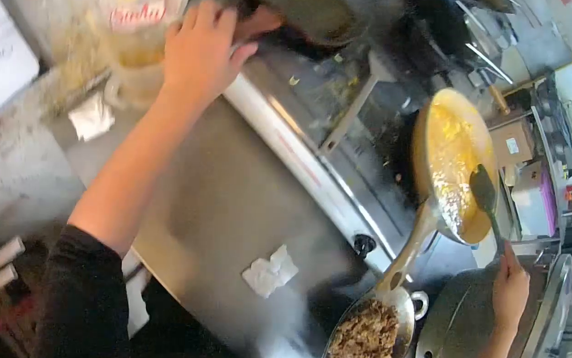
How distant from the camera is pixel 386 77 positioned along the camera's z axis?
1.791ft

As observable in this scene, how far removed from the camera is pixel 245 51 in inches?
12.45

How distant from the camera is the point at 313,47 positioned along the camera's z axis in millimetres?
495

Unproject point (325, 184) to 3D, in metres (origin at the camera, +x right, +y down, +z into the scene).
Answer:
(0.070, 0.010, 0.493)

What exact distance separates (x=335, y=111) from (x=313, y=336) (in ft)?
1.491

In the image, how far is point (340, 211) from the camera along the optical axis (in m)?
0.515

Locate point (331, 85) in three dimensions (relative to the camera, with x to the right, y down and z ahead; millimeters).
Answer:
(88, -170, 495)

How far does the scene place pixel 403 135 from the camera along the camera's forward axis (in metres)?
0.552

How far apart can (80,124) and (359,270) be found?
648mm

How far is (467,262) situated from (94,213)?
1033 mm

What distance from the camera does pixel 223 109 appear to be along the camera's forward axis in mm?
556

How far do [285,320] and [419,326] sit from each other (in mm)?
413

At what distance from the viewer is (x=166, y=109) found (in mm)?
262

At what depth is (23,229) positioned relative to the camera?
0.595 metres

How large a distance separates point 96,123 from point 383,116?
54.8 cm

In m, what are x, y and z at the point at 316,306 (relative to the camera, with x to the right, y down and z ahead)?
(0.075, 0.273, 0.563)

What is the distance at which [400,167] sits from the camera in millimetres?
531
